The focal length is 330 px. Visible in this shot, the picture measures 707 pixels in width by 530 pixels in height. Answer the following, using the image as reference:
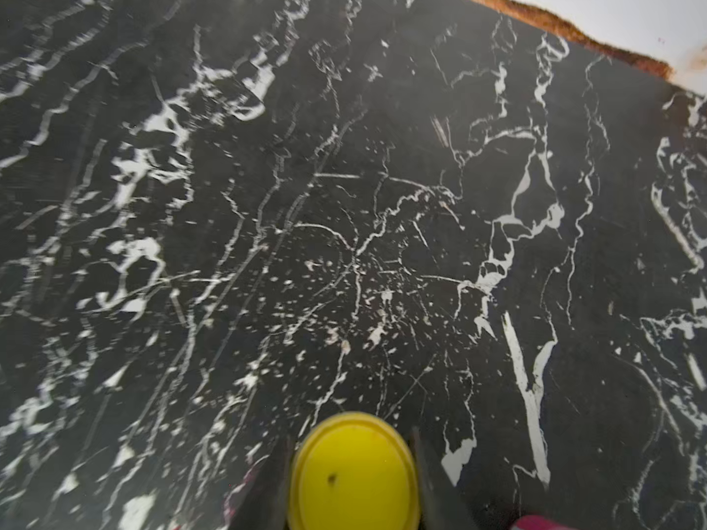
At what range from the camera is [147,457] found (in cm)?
14.4

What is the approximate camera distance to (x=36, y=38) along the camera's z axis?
0.709 ft

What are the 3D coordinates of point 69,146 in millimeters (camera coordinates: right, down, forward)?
(-163, -64, 192)

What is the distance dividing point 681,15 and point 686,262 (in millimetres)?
215

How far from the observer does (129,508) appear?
5.40 inches

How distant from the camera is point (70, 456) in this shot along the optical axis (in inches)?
5.56

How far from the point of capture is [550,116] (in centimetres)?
25.6

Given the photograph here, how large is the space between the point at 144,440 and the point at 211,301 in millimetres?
63

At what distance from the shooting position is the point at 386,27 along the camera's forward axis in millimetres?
267

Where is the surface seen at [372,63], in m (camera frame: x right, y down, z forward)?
(0.014, -0.141, 0.249)

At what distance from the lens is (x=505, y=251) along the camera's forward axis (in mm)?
205

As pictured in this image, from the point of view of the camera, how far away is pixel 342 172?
0.690ft

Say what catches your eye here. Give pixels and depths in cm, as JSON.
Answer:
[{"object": "yellow jar", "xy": [352, 485], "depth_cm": 7.7}]

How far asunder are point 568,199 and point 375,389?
0.181 metres

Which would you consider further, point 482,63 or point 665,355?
point 482,63

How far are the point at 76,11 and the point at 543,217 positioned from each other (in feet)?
1.123

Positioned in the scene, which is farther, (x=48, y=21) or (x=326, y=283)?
(x=48, y=21)

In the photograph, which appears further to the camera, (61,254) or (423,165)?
(423,165)
